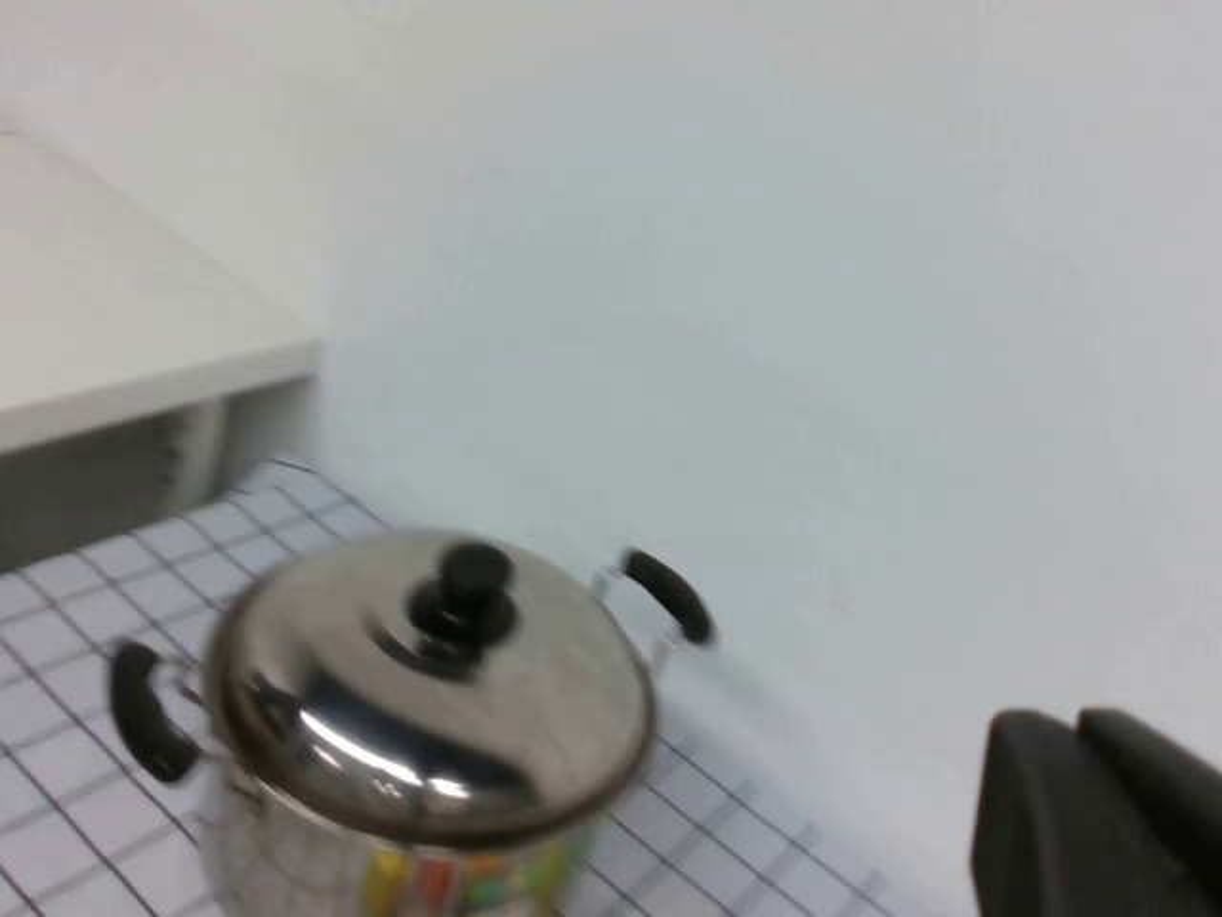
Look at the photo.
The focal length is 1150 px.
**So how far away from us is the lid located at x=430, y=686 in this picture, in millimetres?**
505 mm.

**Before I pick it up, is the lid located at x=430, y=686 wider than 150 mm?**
Yes.

